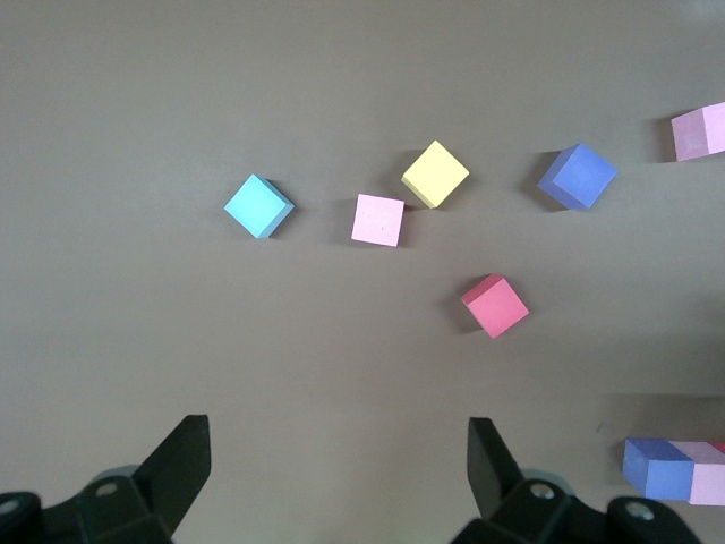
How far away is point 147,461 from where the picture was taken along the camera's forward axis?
11.9 cm

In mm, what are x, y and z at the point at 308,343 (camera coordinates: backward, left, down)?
(-660, 86, 101)

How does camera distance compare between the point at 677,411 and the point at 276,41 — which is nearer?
the point at 276,41

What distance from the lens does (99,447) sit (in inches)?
27.25

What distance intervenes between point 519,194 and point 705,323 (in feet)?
1.091

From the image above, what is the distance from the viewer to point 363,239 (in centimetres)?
57.6

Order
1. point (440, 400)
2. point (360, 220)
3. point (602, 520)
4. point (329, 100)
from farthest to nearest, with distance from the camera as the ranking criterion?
point (440, 400), point (329, 100), point (360, 220), point (602, 520)

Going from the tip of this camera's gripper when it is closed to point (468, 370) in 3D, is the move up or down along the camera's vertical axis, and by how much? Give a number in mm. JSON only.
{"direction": "down", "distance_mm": 77}

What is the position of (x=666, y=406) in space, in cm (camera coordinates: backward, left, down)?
(-65.0, -44.9, 19.4)

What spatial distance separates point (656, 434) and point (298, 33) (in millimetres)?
786

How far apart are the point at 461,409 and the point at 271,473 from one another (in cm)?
31.4

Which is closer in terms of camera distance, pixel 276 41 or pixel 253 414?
pixel 276 41

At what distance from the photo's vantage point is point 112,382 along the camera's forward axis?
67.8 centimetres

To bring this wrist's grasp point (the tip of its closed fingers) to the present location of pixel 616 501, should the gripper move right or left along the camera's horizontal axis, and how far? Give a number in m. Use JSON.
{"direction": "right", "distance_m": 0.068}

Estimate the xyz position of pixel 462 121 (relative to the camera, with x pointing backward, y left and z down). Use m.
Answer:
(-0.612, -0.135, -0.217)

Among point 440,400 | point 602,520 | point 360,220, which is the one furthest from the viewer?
point 440,400

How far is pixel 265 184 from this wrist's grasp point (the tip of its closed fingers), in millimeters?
470

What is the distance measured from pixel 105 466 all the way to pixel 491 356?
0.631 metres

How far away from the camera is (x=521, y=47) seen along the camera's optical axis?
23.54 inches

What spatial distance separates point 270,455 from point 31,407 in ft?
1.268

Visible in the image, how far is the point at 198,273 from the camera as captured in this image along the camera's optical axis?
0.653 metres

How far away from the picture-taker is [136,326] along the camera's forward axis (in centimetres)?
66.6

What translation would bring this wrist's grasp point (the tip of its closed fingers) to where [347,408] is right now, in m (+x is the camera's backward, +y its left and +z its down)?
(-0.506, 0.019, 0.139)

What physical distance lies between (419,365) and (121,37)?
635 millimetres

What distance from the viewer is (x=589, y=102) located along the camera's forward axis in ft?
1.978

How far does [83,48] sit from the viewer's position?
2.029 ft

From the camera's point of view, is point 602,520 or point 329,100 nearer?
point 602,520
